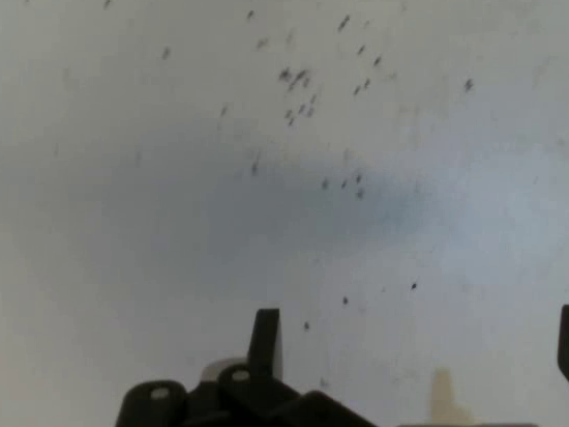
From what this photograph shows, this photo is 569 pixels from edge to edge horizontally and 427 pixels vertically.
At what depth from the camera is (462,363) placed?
30.0cm

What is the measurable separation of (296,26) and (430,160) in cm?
10.5

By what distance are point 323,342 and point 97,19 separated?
221 millimetres

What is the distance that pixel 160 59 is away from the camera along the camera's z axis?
0.352 metres

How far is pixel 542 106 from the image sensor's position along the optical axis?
317mm

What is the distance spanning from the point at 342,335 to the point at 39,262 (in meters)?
0.163

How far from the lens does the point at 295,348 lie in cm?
31.1

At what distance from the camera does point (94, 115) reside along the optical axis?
349 mm

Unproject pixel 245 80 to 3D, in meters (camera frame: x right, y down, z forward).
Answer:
(-0.021, -0.072, 0.341)

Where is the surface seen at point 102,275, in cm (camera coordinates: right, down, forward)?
(-9.4, 3.2, 33.0)

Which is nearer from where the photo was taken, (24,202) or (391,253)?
(391,253)

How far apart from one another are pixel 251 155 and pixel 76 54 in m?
0.119

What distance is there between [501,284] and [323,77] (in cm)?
14.1

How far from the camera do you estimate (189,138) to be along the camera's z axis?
0.339m

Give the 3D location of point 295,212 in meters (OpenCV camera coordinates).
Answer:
(0.006, 0.000, 0.323)

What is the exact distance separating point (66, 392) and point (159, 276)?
74mm

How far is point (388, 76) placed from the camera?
33.1cm

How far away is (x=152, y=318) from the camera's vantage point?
0.323m

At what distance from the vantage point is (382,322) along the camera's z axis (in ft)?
1.009

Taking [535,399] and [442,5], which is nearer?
[535,399]

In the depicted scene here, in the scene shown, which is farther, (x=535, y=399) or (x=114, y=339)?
(x=114, y=339)
